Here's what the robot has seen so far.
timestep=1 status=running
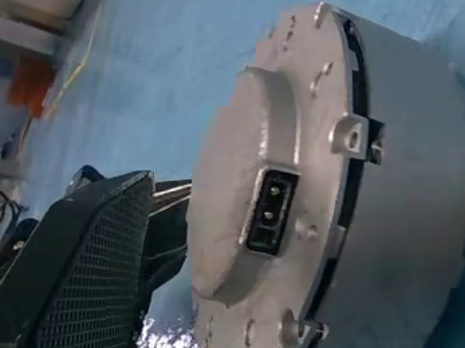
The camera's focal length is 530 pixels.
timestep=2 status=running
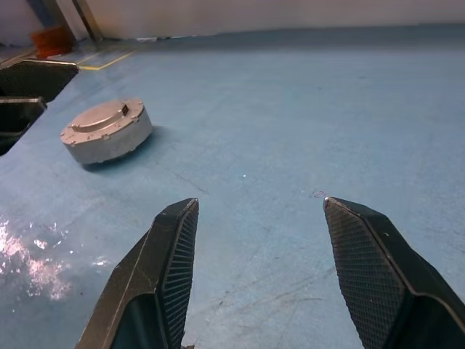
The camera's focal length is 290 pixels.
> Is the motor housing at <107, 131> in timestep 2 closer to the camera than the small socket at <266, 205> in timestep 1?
no
